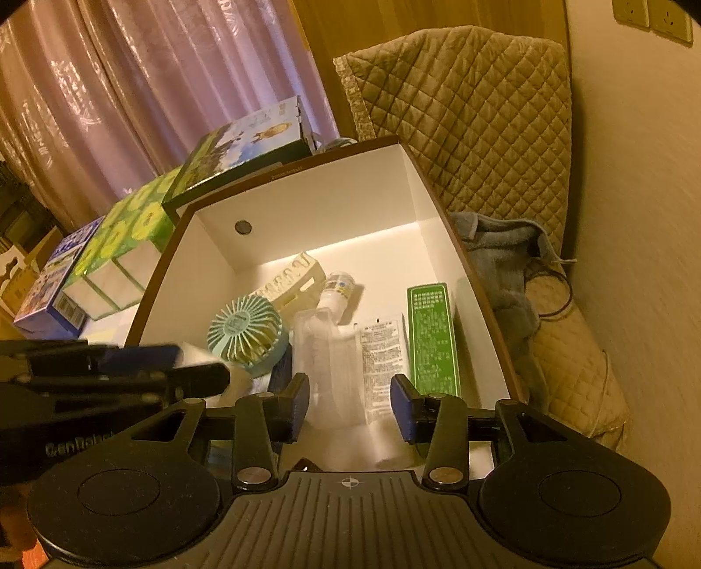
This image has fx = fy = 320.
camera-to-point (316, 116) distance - 1258 millimetres.
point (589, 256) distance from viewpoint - 610 millimetres.
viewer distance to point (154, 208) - 440 millimetres.
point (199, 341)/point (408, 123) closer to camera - Point (199, 341).
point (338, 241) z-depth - 389 millimetres.
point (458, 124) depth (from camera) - 471 millimetres.
